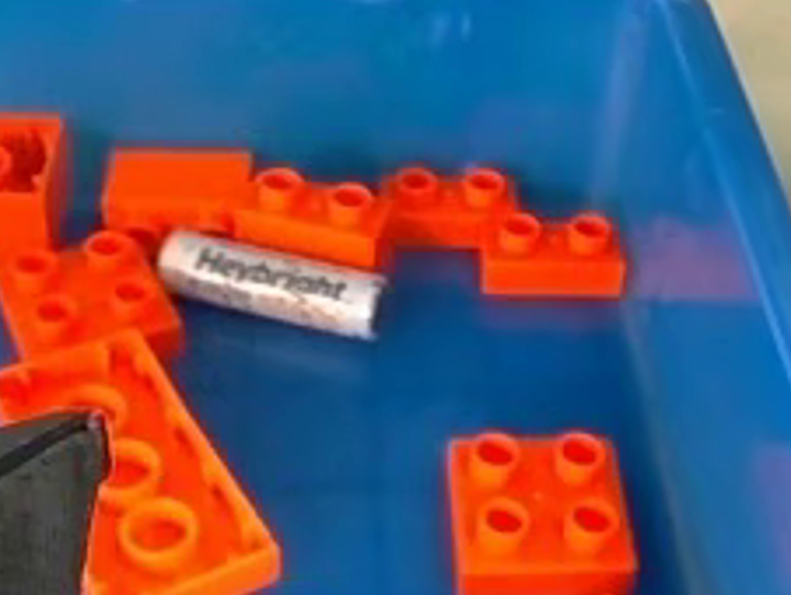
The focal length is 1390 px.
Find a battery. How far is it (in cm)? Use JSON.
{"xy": [215, 271], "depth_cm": 27.7}
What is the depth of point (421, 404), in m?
0.268
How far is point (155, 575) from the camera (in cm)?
22.1
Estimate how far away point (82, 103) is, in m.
0.295
